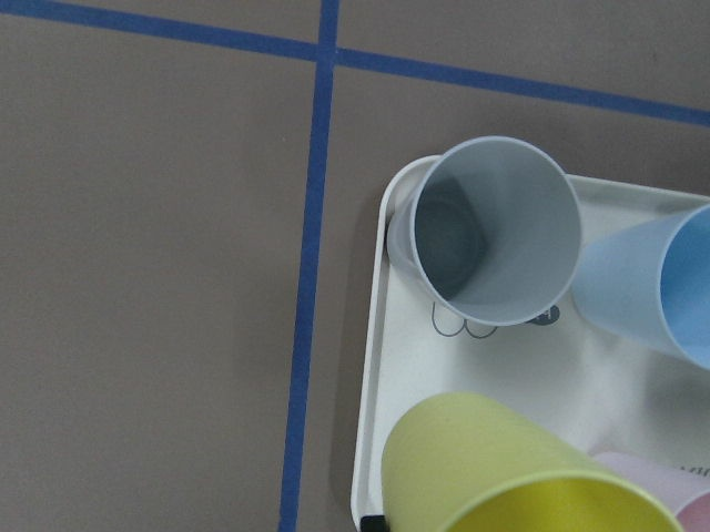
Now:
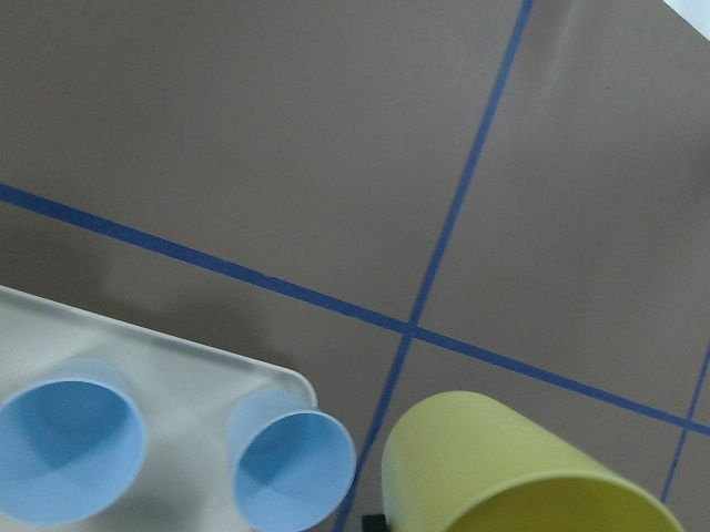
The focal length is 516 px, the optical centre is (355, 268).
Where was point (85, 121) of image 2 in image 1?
out of view
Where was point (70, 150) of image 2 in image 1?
[534, 27]
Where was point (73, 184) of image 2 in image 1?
[544, 61]
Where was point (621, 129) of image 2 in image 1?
out of view
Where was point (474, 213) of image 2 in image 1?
out of view
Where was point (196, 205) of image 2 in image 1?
[652, 57]
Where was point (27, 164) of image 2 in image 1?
[503, 51]
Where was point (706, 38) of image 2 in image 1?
out of view
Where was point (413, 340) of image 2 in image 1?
out of view
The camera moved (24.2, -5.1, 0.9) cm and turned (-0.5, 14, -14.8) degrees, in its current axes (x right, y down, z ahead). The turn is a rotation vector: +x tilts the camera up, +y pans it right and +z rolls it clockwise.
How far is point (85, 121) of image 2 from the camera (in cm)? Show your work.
Match in image 1: out of view, so can't triangulate
Depth: about 32.4 cm
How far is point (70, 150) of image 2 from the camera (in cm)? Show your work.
Match in image 1: (534, 27)
Lens distortion: small
With the camera's turn undone = (534, 27) rotated by (0.5, -14, 14.8) degrees = (455, 72)
Shift in x = 455 - 70 = 385 px
Pixels from centre = 455 - 355 = 100 px
Depth = (focal length * move right - pixels from centre * move ahead) / shift = (516 * 24.2 - 100 * 0.9) / 385 = (12487.2 - 90) / 385 = 12397.2 / 385 = 32.2 cm
